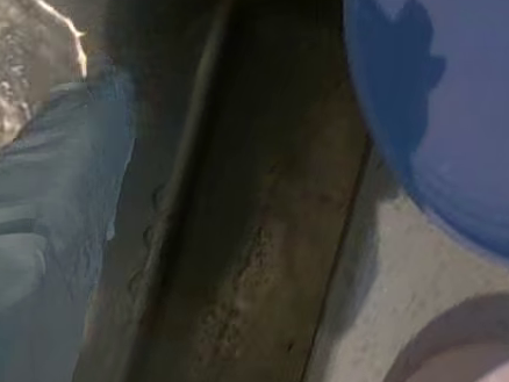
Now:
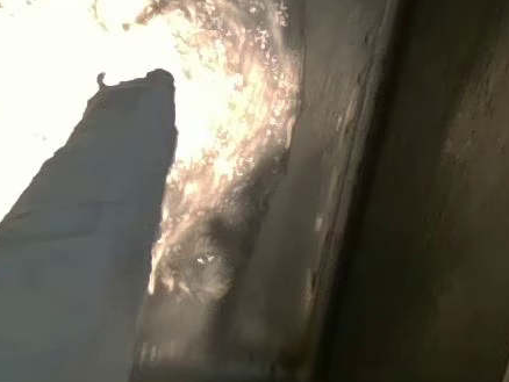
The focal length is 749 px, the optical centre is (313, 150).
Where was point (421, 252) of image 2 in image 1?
out of view
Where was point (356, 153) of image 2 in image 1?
[139, 310]
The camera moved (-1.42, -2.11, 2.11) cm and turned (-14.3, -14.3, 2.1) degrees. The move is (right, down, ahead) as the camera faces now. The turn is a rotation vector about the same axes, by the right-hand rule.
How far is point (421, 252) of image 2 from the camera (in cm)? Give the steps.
Same point in image 1: out of view, so can't triangulate
Depth by eye ≈ 38.7 cm
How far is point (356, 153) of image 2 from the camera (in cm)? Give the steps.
Same point in image 1: (139, 310)
Lens distortion: small
Without the rotation = (139, 310) rotated by (14.3, 14.3, -2.1) degrees = (334, 121)
Shift in y = 121 - 153 = -32 px
Pixels from centre = 121 - 150 = -29 px
Depth = (focal length × move down - pixels from centre × move ahead) / shift = (749 × (-2.11) - (-29) × 2.11) / (-32) = (-1580.39 - (-61.19)) / (-32) = -1519.2 / (-32) = 47.5 cm
